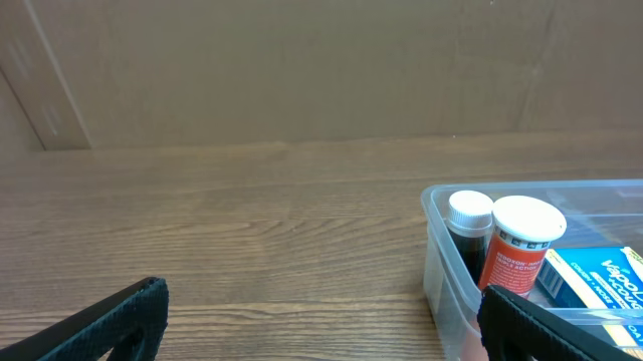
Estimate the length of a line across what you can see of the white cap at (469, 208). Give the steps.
Physical size: about 3.3 cm
Edge pixels: (467, 235), (472, 190)
Apparent size = sqrt((472 - 467)^2 + (235 - 190)^2) = 45 px
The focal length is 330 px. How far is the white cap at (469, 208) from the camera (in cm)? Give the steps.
Depth = focal length * physical size / apparent size = 330 * 3.3 / 45 = 24.2 cm
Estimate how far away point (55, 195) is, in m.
0.481
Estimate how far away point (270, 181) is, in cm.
49.3
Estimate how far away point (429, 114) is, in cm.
59.8
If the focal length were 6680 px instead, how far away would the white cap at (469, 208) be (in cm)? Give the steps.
Depth = focal length * physical size / apparent size = 6680 * 3.3 / 45 = 489.9 cm
